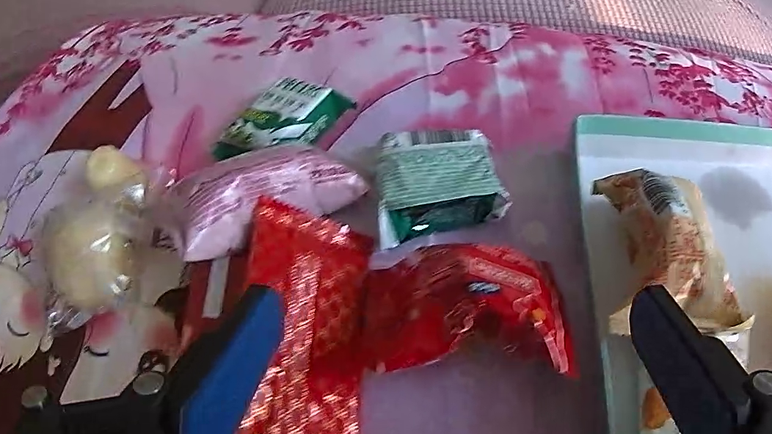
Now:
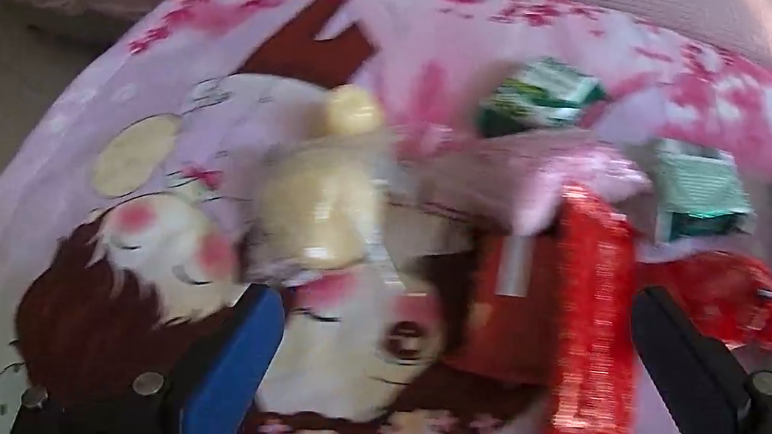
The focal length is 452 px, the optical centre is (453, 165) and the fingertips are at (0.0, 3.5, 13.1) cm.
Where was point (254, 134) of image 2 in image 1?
[52, 203]
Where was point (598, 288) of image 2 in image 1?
[292, 302]
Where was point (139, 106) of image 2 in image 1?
out of view
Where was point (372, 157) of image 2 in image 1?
[111, 208]
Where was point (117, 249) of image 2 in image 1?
out of view
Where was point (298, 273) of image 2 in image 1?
[73, 316]
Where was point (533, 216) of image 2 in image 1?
[213, 238]
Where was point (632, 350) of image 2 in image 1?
[355, 363]
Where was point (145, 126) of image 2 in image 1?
out of view
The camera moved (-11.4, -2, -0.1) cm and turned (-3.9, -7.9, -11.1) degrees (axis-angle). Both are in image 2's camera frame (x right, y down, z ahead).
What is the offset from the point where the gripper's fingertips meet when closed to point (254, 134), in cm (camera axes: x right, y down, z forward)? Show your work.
Same point in image 1: (52, 203)
Lens distortion: too large to triangulate
Depth ≈ 24.2 cm
Right of the camera ≈ -11.5 cm
Down from the camera ≈ -1.8 cm
From the fingertips = (right, down, depth) - fingertips = (-11.5, -1.8, 24.2) - (0.0, 3.5, 13.1) = (-11.5, -5.3, 11.1) cm
Is that point where the fingertips would close? no
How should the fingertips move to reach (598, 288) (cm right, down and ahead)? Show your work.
Same point in image 1: (292, 302)
Lens distortion: too large to triangulate
Depth ≈ 17.9 cm
Right of the camera ≈ 6.1 cm
Down from the camera ≈ 5.2 cm
From the fingertips = (right, down, depth) - fingertips = (6.1, 5.2, 17.9) - (0.0, 3.5, 13.1) = (6.1, 1.7, 4.8) cm
Is that point where the fingertips would close? no
